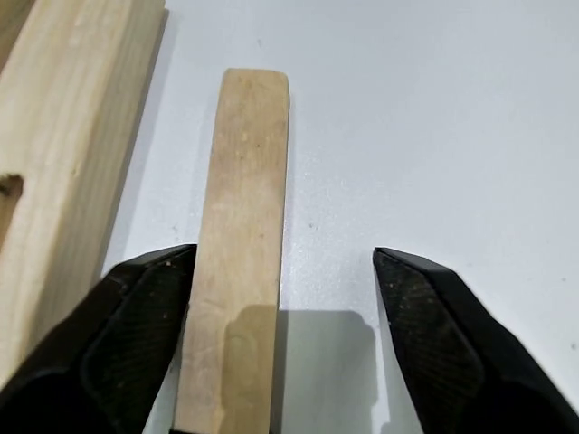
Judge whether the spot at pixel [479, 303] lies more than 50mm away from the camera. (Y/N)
Y
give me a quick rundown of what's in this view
A flat wooden strip with rounded corners lies on a smooth surface, between the two open gripper fingers. A thicker wooden piece with a hole or notch in it is partly visible along the left edge. The gripper casts a shadow across the strip and the surface.
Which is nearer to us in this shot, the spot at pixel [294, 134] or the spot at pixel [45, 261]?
spot at pixel [45, 261]
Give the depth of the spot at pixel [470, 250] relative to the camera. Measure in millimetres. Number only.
109
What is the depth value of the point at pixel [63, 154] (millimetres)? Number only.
89
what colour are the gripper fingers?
The gripper fingers are black.
